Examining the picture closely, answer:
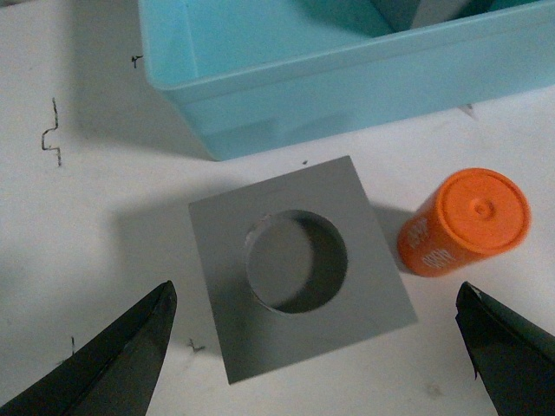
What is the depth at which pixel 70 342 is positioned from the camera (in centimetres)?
24.0

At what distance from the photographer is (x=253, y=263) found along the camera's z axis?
0.584ft

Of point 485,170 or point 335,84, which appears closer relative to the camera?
point 485,170

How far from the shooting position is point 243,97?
195 millimetres

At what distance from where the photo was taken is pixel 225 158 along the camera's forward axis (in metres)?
0.271

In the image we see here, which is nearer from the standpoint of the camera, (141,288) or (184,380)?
(184,380)

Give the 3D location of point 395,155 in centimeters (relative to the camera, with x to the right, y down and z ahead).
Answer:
(9.1, -4.5, 26.8)

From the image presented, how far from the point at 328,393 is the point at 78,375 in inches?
7.40

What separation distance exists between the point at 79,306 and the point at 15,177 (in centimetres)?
12.9

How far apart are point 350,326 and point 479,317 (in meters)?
0.073

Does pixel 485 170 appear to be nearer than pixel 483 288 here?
Yes

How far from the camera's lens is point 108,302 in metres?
0.248

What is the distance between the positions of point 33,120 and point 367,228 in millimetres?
305

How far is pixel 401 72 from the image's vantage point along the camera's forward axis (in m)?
0.206

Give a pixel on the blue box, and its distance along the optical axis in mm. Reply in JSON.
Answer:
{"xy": [347, 78], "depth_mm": 199}

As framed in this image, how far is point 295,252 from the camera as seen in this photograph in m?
0.181

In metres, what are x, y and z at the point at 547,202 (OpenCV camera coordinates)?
(0.196, -0.008, 0.249)

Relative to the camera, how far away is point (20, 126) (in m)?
0.302
